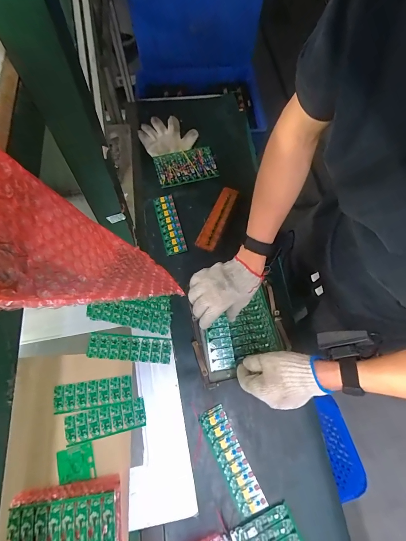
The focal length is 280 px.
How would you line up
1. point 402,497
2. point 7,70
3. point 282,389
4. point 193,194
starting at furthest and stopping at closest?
1. point 402,497
2. point 193,194
3. point 282,389
4. point 7,70

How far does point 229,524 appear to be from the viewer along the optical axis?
46.3cm

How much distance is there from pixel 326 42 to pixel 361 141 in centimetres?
10.3

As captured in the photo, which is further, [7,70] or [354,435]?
[354,435]

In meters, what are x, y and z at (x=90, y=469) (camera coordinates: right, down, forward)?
(-0.190, 0.335, 0.469)

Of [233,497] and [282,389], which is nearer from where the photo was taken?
[282,389]

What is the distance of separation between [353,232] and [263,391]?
271 millimetres

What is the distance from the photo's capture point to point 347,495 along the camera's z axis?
736mm

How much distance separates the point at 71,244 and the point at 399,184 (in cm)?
31.0

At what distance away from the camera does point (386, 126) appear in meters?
0.27

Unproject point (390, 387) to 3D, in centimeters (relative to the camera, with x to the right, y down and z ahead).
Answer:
(23.6, 14.8, 36.0)

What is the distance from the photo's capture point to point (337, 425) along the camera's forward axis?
0.80 meters

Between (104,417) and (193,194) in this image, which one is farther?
(193,194)

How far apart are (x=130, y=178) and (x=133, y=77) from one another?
117.8 centimetres

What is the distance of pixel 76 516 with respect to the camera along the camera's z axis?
0.42m

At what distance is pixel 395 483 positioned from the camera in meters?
1.15

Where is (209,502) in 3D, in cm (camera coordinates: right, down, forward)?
(1.1, 39.5, 47.8)

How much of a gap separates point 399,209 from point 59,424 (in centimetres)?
60.4

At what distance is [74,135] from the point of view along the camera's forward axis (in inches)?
10.41

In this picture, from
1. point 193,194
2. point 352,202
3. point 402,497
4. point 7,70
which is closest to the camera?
point 7,70

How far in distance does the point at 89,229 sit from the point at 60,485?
47.2 centimetres

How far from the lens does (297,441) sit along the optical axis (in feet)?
1.74

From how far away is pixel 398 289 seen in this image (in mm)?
356
